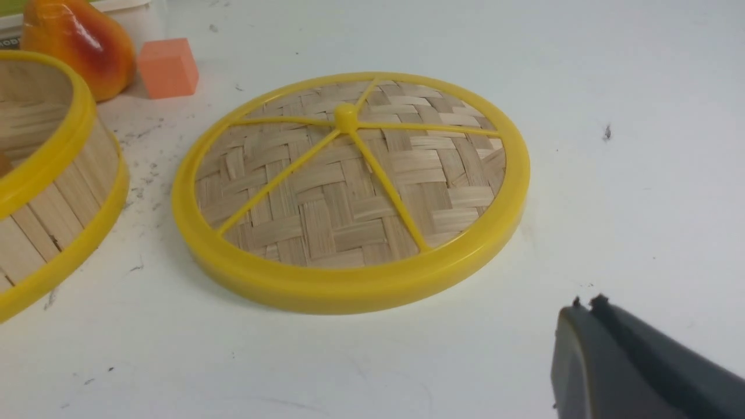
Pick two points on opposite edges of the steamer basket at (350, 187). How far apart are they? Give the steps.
Real size ≈ 21.1 cm
Edge pixels: (176, 218), (528, 168)
Apparent size = √((528 − 176)² + (218 − 168)²) = 356 px
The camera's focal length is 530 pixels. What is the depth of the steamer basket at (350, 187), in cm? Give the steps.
Depth = focal length × real size / apparent size = 530 × 21.1 / 356 = 31.4 cm
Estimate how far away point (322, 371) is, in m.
0.250
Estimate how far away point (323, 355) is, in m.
0.256
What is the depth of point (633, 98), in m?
0.393
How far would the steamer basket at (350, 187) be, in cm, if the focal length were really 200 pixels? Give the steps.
Depth = focal length × real size / apparent size = 200 × 21.1 / 356 = 11.9 cm
